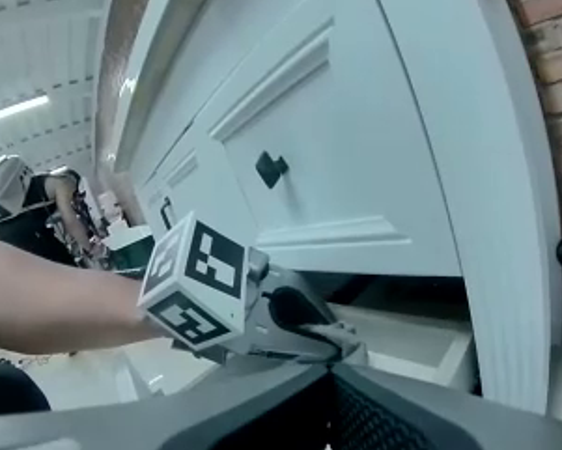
Q1. Camera distance of the spot at pixel (83, 150)? In inches, please.
A1. 192.1 inches

Q2. Not the pixel distance, the real one: how far is the spot at pixel (310, 73) from the spot at pixel (224, 301)? In inches, please.
A2. 7.1 inches

Q3. distance from camera to the spot at pixel (350, 170)? In inches, please.
A3. 8.0 inches

Q4. Tell me which of the spot at pixel (478, 290) and the spot at pixel (187, 84) is more distant from the lens.
A4. the spot at pixel (187, 84)

